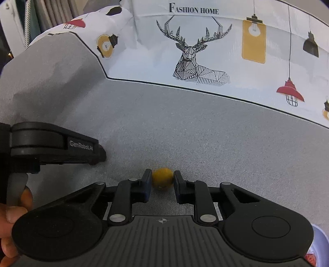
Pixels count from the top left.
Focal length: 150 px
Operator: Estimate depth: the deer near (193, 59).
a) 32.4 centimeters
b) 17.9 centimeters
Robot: a
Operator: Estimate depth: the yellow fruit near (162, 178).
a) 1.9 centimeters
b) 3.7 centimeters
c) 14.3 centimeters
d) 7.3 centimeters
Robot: c
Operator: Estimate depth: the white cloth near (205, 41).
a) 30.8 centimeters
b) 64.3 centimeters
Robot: a
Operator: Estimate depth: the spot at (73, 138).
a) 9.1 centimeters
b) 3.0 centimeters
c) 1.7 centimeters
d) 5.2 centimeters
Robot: a
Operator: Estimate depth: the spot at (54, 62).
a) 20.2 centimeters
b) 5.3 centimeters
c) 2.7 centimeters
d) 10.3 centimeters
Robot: a
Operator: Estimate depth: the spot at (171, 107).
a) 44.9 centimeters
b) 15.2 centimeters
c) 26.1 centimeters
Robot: c
